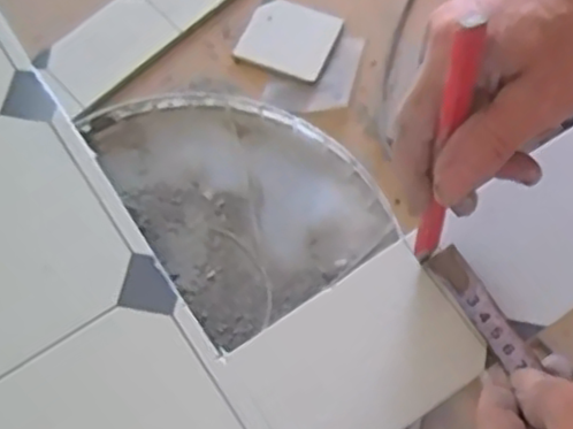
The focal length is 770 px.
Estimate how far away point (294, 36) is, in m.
0.850
